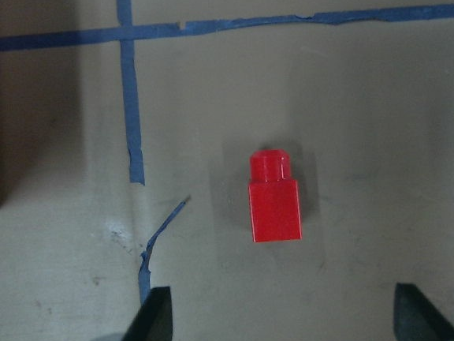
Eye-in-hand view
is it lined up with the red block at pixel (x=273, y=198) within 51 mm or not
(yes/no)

yes

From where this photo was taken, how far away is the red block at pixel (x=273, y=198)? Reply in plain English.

That's 228 mm.

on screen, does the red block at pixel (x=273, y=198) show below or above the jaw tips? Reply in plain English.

The red block at pixel (x=273, y=198) appears above the jaw tips in the image.

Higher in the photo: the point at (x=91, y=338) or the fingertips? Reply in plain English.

In the photo, the fingertips appear higher than the point at (x=91, y=338).

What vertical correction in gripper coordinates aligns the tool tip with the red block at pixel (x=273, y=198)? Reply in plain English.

Move the gripper 29 mm up.

